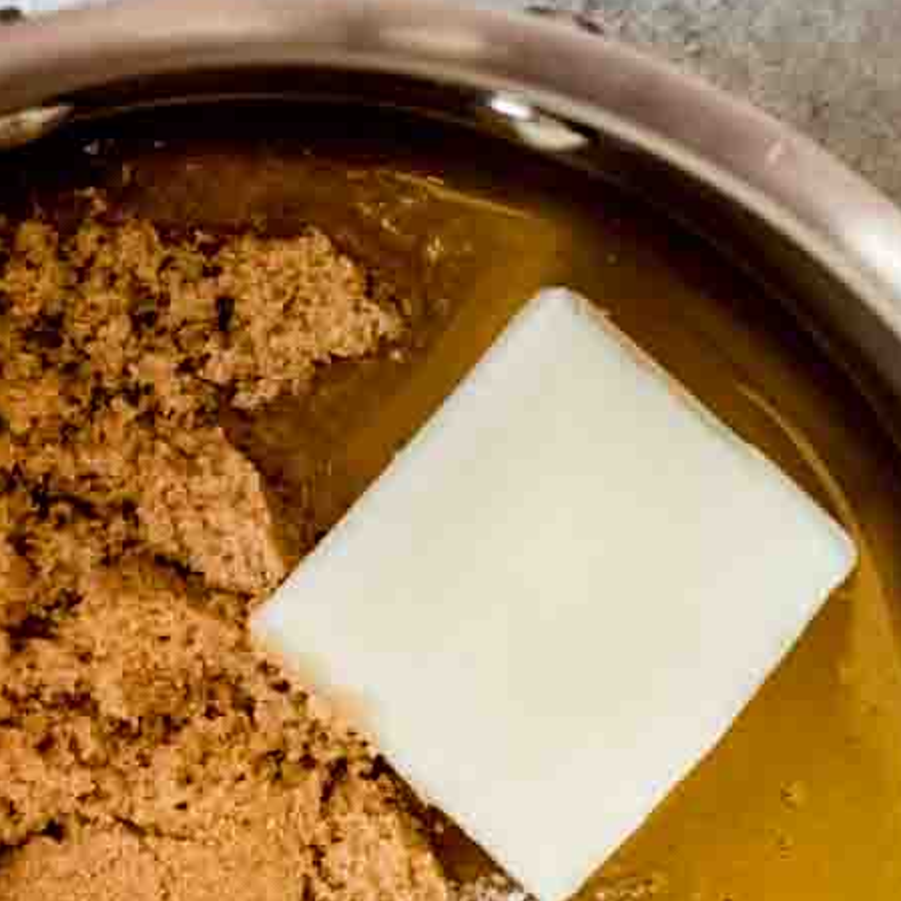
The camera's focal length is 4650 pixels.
- the saucepan rim distance from viewpoint (cm): 43.1
- point (285, 566) depth value (cm): 47.0
- measured depth of the butter pat (cm): 46.3
- distance camera to point (187, 534) (cm): 46.8
